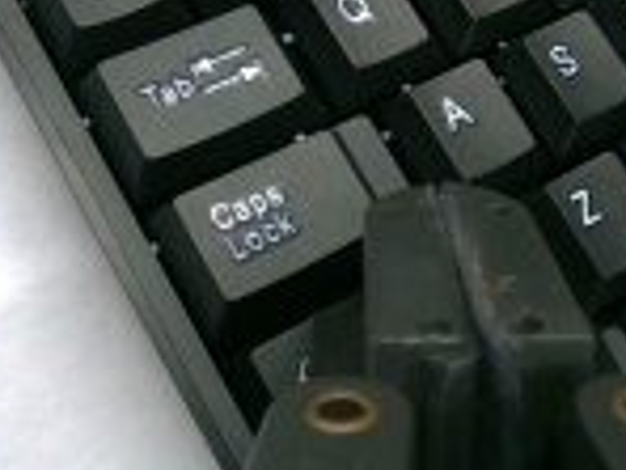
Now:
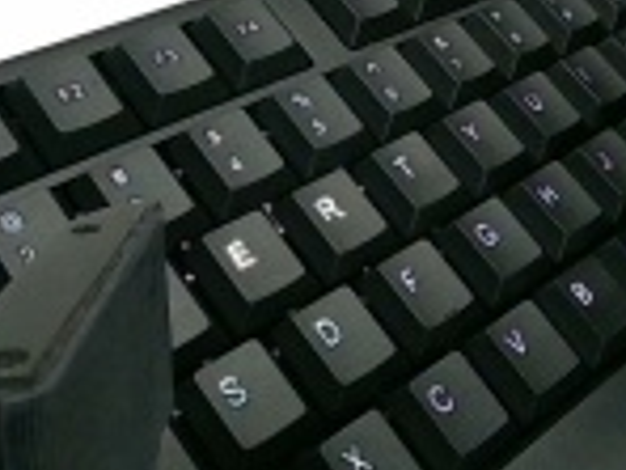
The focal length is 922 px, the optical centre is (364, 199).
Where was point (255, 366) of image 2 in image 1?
[585, 37]
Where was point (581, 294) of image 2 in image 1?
out of view
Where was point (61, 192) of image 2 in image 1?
out of view
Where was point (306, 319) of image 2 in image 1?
out of view
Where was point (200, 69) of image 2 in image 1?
out of view
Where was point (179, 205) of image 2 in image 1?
out of view
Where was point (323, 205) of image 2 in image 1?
out of view
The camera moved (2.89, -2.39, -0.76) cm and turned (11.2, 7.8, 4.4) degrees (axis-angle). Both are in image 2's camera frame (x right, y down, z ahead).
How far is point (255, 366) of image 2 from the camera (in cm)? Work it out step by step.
Match in image 1: (585, 37)
Lens distortion: small
Corrected for the turn = (585, 37) rotated by (-11.2, -7.8, -4.4) degrees = (447, 209)
Shift in x = 447 − 255 = 192 px
Pixels from centre = 447 − 364 = 83 px
Depth = (focal length × move right − pixels from centre × move ahead) ÷ shift = (922 × 2.89 − 83 × (-0.76)) ÷ 192 = (2664.58 − (-63.08)) ÷ 192 = 2727.66 ÷ 192 = 14.2 cm
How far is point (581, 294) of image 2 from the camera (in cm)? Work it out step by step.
Match in image 1: out of view, so can't triangulate
Estimated depth ≈ 16.9 cm
